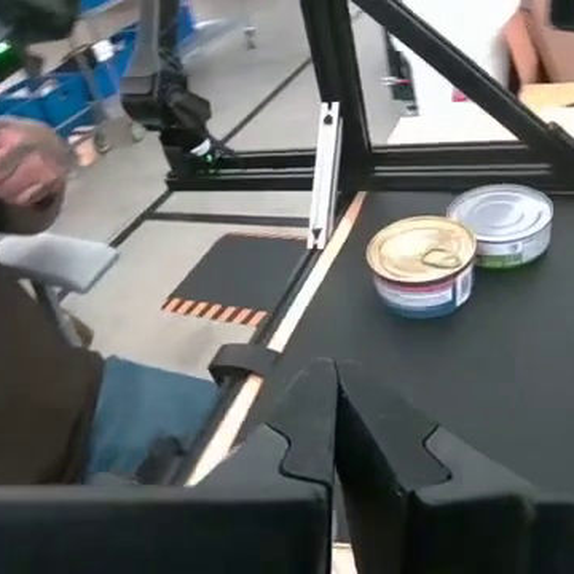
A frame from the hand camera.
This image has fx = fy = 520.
**Question:** For a person standing where the camera is and facing the same way, which hand, right or left, is nearer to the tin at [506, 212]?
**Answer:** right

**Question:** Would it be wrong to say the tin at [506, 212] is in the right half of the picture?
**Answer:** no

